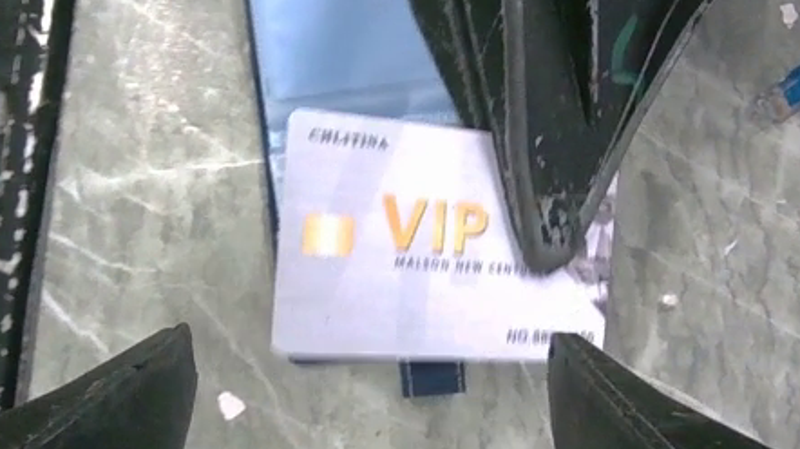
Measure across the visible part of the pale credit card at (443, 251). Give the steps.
Actual size ≈ 5.4 cm
Endpoints: (436, 358), (452, 127)
Apparent size = sqrt((452 - 436)^2 + (358 - 127)^2) = 232 px
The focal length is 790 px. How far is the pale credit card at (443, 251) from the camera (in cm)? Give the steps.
Depth = focal length * actual size / apparent size = 790 * 5.4 / 232 = 18.4 cm
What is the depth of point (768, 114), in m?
0.278
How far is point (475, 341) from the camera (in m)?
0.186
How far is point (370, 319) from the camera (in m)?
0.179
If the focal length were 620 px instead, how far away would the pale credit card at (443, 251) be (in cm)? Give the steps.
Depth = focal length * actual size / apparent size = 620 * 5.4 / 232 = 14.4 cm
